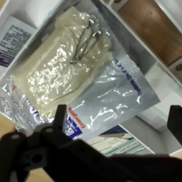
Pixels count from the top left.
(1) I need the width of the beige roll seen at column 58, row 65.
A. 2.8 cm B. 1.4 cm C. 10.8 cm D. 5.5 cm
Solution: D
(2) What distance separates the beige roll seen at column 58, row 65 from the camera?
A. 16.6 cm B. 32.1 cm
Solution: A
